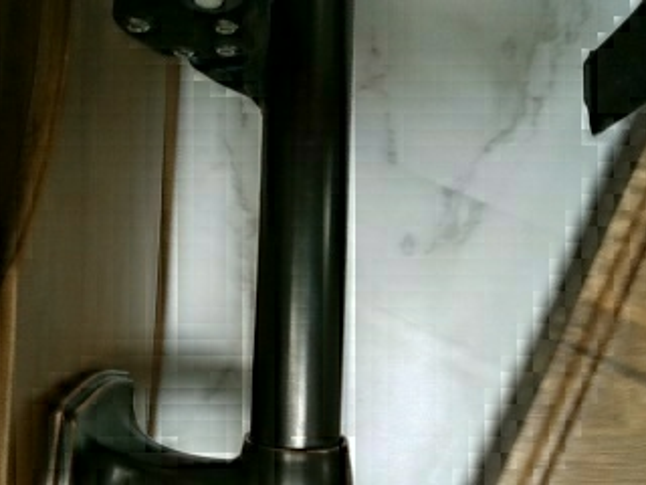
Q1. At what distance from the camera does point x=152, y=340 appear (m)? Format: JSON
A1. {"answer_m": 0.206}

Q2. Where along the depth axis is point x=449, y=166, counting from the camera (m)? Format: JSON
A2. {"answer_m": 0.227}

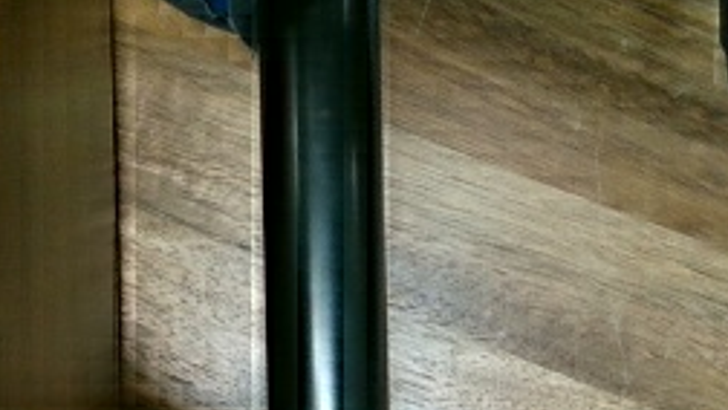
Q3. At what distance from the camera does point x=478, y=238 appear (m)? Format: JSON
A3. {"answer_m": 0.222}

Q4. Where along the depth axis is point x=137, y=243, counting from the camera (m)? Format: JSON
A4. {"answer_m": 0.219}

